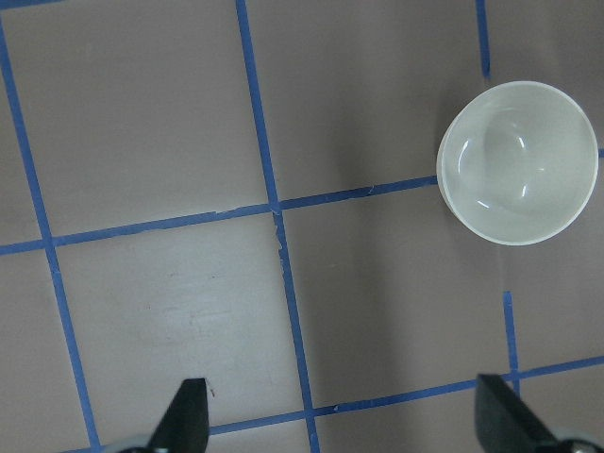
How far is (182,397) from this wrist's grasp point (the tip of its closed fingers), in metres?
0.06

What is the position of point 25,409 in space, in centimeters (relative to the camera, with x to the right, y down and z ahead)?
(-30.6, 19.9, 47.8)

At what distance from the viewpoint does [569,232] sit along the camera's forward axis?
0.49 meters

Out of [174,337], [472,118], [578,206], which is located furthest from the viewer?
[174,337]

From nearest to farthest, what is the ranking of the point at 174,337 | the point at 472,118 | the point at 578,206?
1. the point at 578,206
2. the point at 472,118
3. the point at 174,337

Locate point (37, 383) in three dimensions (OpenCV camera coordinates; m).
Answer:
(-0.291, 0.169, 0.475)

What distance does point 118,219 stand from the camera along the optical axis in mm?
457

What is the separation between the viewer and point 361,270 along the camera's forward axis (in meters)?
0.48

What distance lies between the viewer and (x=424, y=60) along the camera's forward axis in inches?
17.92

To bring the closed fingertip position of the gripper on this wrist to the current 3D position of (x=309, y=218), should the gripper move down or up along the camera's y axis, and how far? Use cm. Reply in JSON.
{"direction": "up", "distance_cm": 6.8}

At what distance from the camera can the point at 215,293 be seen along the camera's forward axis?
0.47 m

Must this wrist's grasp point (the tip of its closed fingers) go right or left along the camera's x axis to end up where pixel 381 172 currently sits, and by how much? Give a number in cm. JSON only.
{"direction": "right", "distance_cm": 7.0}

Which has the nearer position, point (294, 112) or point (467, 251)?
point (294, 112)

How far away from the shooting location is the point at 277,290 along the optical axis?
0.48 metres

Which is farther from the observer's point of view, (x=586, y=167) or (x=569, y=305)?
(x=569, y=305)

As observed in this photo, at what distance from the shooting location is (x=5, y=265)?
17.98 inches

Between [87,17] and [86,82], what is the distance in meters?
0.06

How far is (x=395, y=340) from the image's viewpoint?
19.38 inches

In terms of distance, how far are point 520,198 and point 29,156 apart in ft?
1.70

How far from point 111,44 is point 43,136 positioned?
11.5cm

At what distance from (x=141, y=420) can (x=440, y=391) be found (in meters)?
0.34

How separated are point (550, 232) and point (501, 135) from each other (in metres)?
0.12

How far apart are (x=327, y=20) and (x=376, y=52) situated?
59mm

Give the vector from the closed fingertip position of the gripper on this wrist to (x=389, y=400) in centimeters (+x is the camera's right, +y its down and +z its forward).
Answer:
(8.5, 14.0, 34.1)

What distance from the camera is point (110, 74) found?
1.440 feet

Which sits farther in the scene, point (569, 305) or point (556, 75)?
point (569, 305)

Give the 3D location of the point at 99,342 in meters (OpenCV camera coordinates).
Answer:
(-0.222, 0.123, 0.473)
